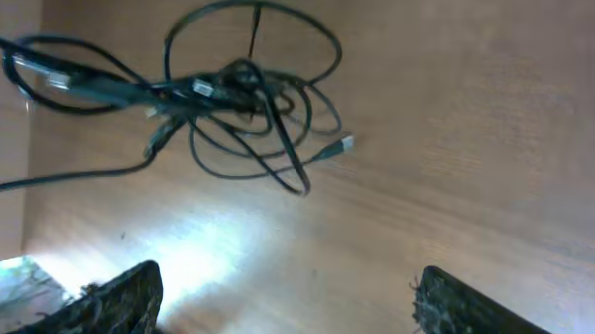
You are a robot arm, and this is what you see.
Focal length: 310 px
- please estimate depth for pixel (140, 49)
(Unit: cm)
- Maybe 54.5 centimeters.
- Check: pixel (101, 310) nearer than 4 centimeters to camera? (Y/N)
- N.
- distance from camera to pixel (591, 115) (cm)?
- Roughly 24.7 centimeters.
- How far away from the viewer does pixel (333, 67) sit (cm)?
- Somewhere near 35.9 centimeters.
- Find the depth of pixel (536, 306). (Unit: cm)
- It's 26.5 centimeters away.
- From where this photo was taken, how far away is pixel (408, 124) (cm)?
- About 31.7 centimeters.
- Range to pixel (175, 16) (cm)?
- The camera is 49.8 centimeters from pixel (175, 16).
